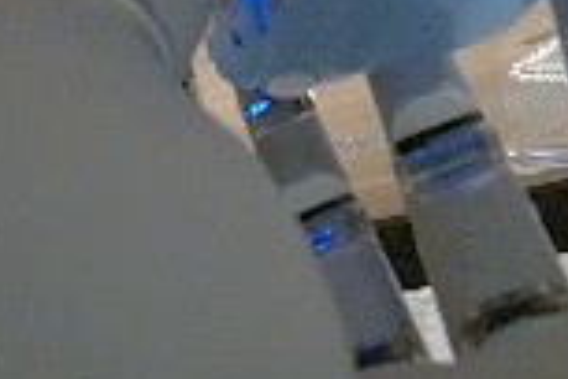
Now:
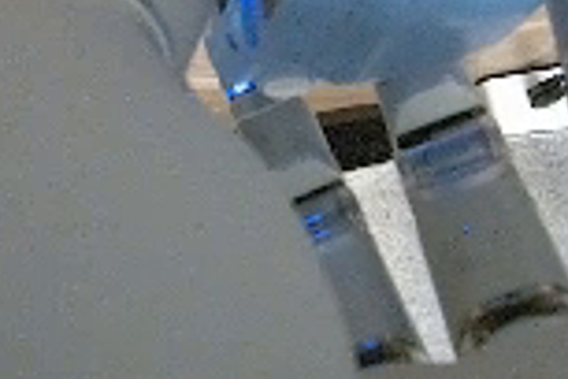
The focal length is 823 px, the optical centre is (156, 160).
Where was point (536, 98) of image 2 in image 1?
out of view
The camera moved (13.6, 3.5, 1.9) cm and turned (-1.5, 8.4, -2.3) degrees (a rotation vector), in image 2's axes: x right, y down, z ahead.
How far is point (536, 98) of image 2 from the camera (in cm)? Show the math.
Match in image 1: out of view, so can't triangulate
Depth ≈ 67.2 cm
